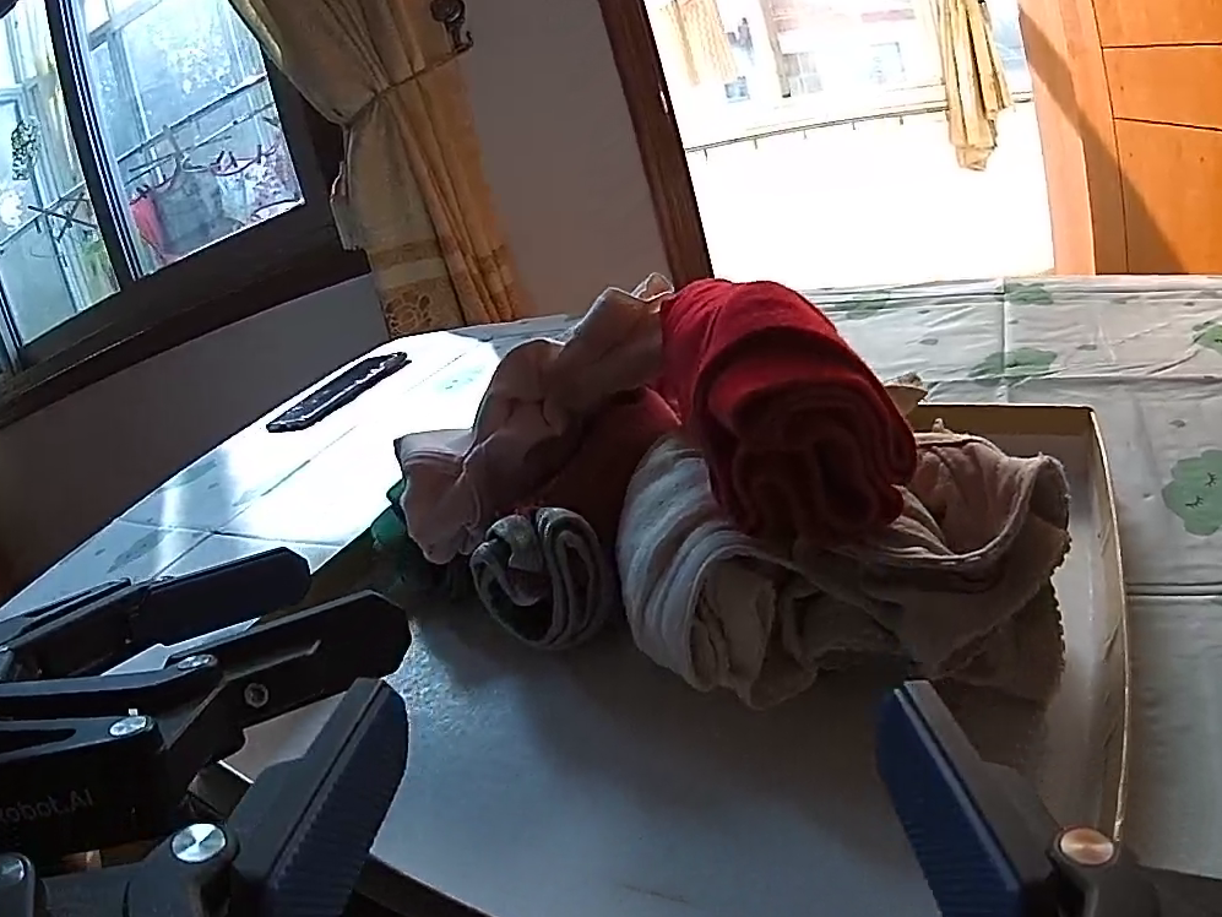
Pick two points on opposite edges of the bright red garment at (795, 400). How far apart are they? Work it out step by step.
Actual span ≈ 4.5 cm
Edges: (703, 449), (864, 364)
Span in pixels = √((864 - 703)² + (449 - 364)²) = 182 px
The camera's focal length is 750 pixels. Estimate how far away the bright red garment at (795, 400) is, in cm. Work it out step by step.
Distance from the camera = focal length × actual span / span in pixels = 750 × 4.5 / 182 = 18.5 cm
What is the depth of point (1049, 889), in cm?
6.4
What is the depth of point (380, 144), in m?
1.064
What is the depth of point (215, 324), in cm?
129.5
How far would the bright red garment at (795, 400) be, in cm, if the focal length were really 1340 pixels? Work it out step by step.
Distance from the camera = focal length × actual span / span in pixels = 1340 × 4.5 / 182 = 33.1 cm
